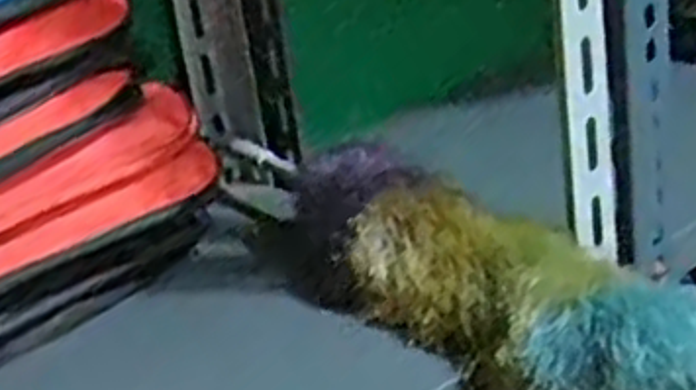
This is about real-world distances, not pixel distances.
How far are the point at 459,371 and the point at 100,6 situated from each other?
0.350 m

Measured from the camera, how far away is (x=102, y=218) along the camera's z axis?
782 mm

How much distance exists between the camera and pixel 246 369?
772 millimetres

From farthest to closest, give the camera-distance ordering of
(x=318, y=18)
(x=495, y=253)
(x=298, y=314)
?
(x=318, y=18)
(x=298, y=314)
(x=495, y=253)

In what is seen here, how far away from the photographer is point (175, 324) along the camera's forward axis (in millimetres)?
793

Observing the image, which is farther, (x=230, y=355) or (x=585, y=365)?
(x=230, y=355)

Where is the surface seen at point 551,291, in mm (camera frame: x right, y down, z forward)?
(112, 53, 645)

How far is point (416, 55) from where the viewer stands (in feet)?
3.094

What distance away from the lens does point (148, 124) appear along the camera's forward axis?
0.802 m

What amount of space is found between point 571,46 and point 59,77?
335 mm

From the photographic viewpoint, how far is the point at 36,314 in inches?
30.05

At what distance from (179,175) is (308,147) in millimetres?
261

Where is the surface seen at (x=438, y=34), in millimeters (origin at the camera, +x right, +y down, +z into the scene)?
(70, -125, 916)

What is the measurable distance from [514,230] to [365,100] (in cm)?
34.1

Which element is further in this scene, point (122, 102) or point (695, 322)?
point (122, 102)

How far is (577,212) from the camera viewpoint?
724 mm

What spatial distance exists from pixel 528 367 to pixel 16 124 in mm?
363

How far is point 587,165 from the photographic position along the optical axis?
2.335ft

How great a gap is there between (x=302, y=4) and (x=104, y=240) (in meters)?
0.305

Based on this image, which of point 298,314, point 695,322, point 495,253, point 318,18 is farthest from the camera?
point 318,18

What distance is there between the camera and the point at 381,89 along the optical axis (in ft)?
3.225

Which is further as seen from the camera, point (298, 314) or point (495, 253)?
point (298, 314)

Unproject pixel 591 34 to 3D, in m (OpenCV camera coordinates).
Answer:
(0.140, -0.093, 0.677)
